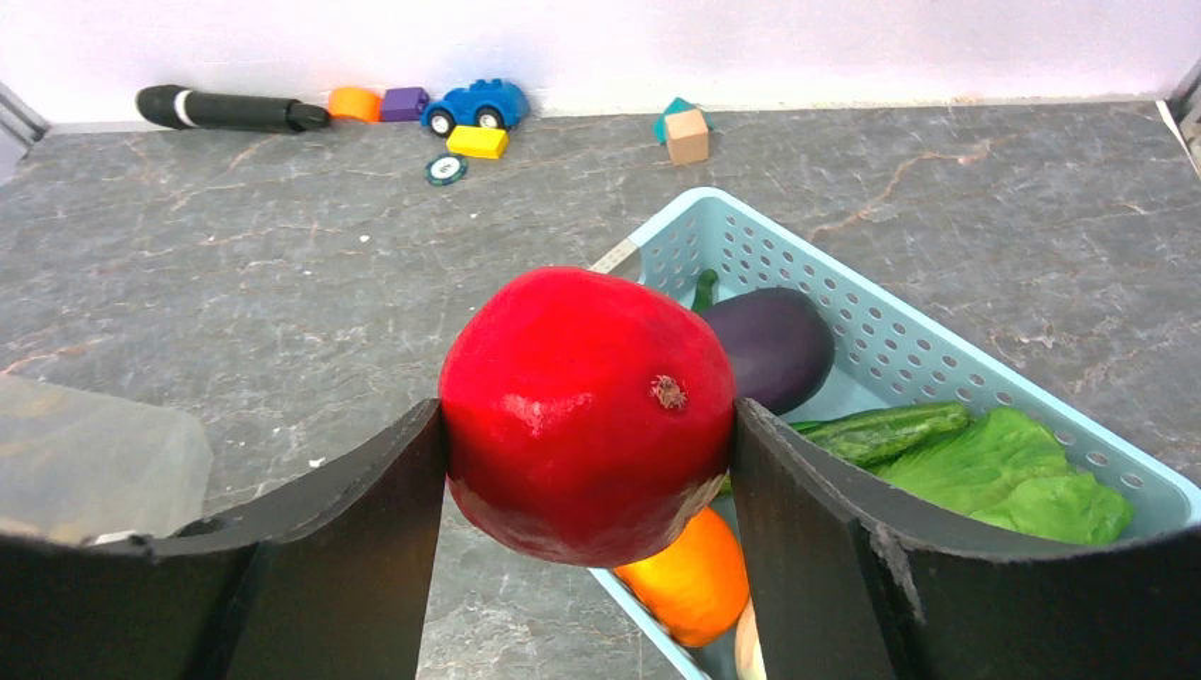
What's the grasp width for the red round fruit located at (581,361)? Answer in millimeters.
63mm
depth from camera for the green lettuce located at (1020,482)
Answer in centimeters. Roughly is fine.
25cm
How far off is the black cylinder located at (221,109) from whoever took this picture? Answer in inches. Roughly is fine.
24in
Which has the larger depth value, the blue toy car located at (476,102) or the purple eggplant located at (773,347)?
the blue toy car
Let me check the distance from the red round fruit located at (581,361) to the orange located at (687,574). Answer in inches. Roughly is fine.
8in
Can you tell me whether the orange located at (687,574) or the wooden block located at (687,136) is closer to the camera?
the orange
